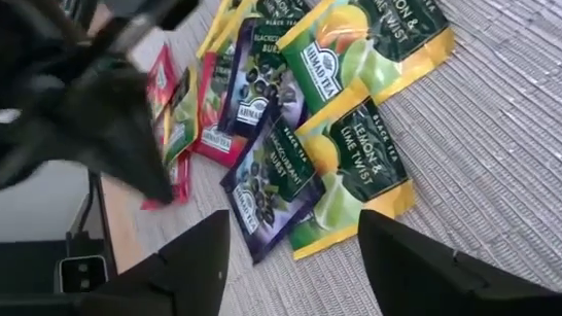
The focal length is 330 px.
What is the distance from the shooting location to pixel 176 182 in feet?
0.889

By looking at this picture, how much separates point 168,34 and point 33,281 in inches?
64.57

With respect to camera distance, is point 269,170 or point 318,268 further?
point 269,170

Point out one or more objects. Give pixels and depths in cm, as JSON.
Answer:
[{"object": "dark sachet", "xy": [273, 175], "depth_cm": 18.8}, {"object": "yellow-green sachet", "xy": [365, 31], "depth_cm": 16.0}]

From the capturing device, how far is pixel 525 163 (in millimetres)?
114

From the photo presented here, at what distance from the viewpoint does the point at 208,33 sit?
266 mm

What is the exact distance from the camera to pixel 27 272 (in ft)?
4.718

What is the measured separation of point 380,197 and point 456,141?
0.121 feet

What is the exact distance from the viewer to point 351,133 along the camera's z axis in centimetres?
15.9

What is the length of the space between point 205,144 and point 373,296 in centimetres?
15.7

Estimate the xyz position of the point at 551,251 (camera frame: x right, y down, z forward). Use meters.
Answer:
(0.084, 0.029, 0.106)

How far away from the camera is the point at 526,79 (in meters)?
0.117

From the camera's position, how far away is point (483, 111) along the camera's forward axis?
0.125 metres

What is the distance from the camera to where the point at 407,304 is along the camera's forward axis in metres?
0.078

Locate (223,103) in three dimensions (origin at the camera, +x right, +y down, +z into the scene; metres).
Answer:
(-0.040, -0.038, 0.235)

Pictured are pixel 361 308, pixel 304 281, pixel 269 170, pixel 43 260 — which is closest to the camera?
pixel 361 308

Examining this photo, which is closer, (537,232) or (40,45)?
(537,232)
